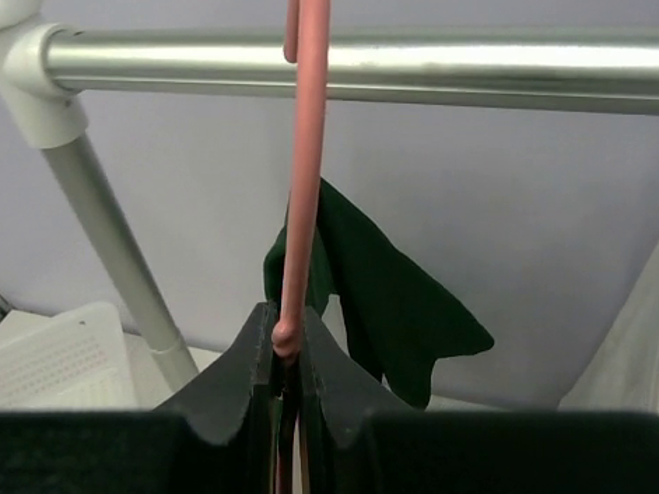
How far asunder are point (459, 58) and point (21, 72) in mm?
146

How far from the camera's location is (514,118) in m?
0.38

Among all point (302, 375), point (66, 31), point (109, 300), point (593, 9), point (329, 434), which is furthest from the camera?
point (109, 300)

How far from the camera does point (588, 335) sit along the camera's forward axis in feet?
1.68

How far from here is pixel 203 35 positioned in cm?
16.2

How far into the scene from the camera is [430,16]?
1.136 ft

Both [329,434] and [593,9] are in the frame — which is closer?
[329,434]

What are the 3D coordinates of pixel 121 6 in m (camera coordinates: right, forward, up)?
(-0.159, 0.404, 0.183)

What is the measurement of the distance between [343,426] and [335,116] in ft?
1.22

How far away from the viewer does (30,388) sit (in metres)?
0.74

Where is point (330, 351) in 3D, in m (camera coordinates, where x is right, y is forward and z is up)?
(0.000, 0.106, -0.020)

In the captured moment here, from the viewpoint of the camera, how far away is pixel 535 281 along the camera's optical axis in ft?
1.59

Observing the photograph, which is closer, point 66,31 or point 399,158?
point 66,31

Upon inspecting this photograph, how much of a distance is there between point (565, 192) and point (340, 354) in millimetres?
355

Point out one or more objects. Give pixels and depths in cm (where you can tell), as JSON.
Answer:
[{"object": "pink hanger", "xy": [308, 112]}, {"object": "metal rail", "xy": [468, 56], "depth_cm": 13.5}]

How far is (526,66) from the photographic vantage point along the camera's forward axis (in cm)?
13.1

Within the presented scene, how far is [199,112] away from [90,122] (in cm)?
12.8

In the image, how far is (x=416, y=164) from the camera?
431mm
